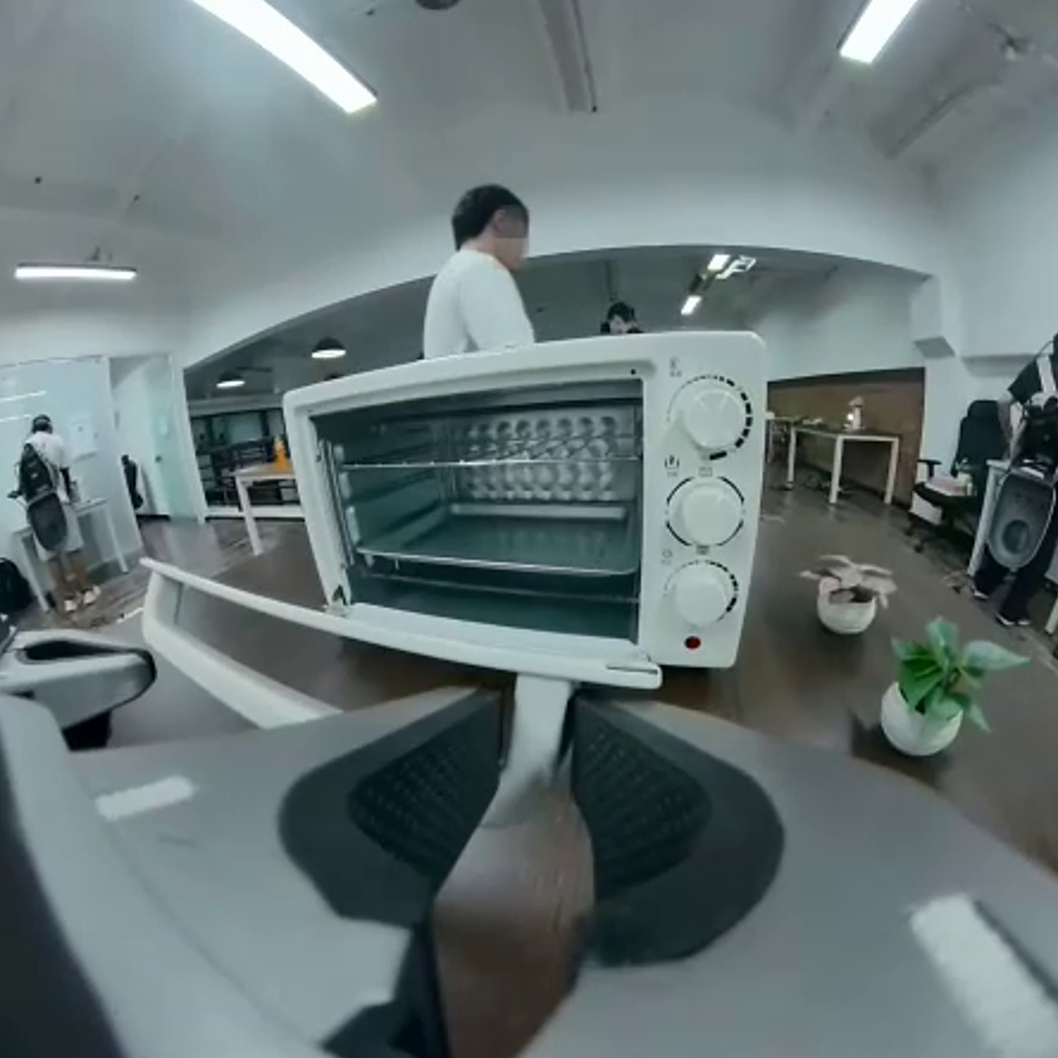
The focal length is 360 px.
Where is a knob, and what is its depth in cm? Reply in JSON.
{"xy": [706, 513], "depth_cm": 22.4}
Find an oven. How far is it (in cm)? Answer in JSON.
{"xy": [558, 501], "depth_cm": 52.8}
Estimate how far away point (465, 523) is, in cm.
50.6
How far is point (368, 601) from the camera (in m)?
0.379
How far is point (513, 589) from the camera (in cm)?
37.7
